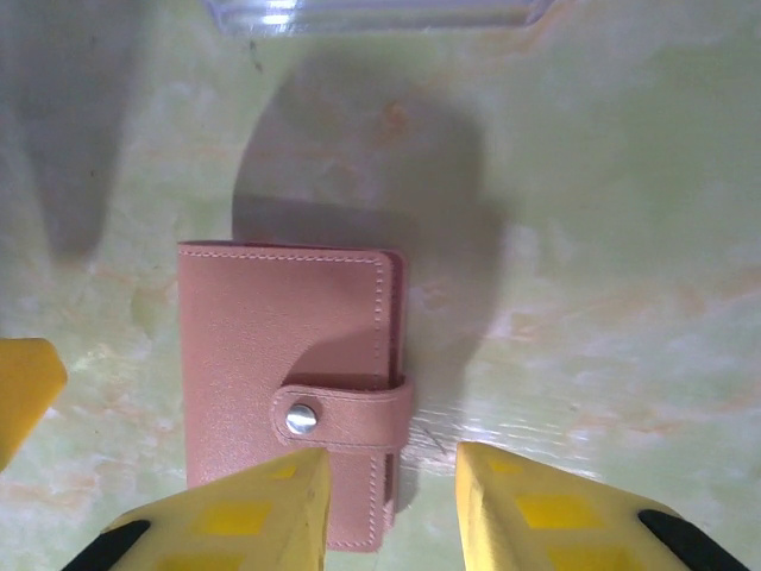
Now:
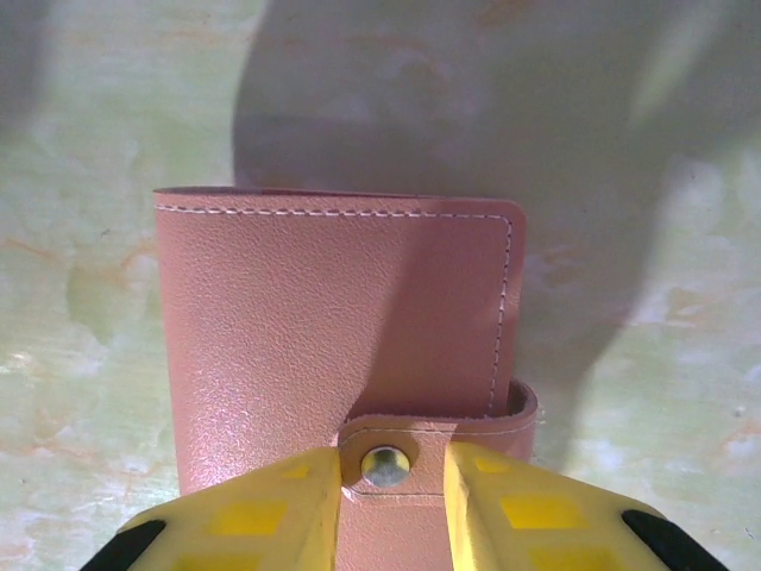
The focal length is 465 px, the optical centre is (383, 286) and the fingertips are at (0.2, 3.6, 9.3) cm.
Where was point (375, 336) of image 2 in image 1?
[299, 334]
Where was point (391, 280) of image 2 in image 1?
[310, 300]
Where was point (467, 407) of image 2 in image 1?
[358, 384]
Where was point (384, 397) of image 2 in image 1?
[303, 374]
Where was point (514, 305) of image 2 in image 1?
[386, 318]
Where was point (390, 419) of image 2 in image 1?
[304, 387]
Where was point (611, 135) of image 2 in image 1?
[463, 209]
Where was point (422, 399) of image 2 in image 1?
[327, 376]
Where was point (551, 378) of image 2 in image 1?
[435, 375]
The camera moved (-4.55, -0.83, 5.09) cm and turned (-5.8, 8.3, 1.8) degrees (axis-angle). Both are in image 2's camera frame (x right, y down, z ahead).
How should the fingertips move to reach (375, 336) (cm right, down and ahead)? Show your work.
Match in image 1: (299, 334)
Lens distortion: small
Corrected for the turn = (299, 334) rotated by (5.8, -8.3, -1.8) degrees = (229, 291)
Disparity in x = 229 − 375 = -146 px
Pixels from centre = 229 − 383 = -154 px
Depth = (focal length × move right − pixels from centre × move ahead) / disparity = (465 × (-4.55) − (-154) × 5.09) / (-146) = (-2115.75 − (-783.86)) / (-146) = -1331.89 / (-146) = 9.1 cm
Right of the camera = (x − centre x) × depth / focal length = (375 − 383) × 9.1 / 465 = -0.2 cm
Down from the camera = (y − centre y) × depth / focal length = (336 − 286) × 9.1 / 465 = 1.0 cm
Offset = (right, down, depth) − fingertips = (-0.2, 1.0, 9.1) − (0.2, 3.6, 9.3) = (-0.4, -2.6, -0.2) cm
Between the fingers? no
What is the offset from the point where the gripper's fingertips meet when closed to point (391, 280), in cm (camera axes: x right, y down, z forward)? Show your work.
Match in image 1: (310, 300)
Lens distortion: small
Corrected for the turn = (310, 300) rotated by (5.8, -8.3, -1.8) degrees = (238, 256)
Disparity in x = 238 − 391 = -153 px
Pixels from centre = 238 − 383 = -145 px
Depth = (focal length × move right − pixels from centre × move ahead) / disparity = (465 × (-4.55) − (-145) × 5.09) / (-153) = (-2115.75 − (-738.05)) / (-153) = -1377.7 / (-153) = 9.0 cm
Right of the camera = (x − centre x) × depth / focal length = (391 − 383) × 9.0 / 465 = 0.2 cm
Down from the camera = (y − centre y) × depth / focal length = (280 − 286) × 9.0 / 465 = -0.1 cm
Offset = (right, down, depth) − fingertips = (0.2, -0.1, 9.0) − (0.2, 3.6, 9.3) = (0.0, -3.7, -0.3) cm
Between the fingers? no
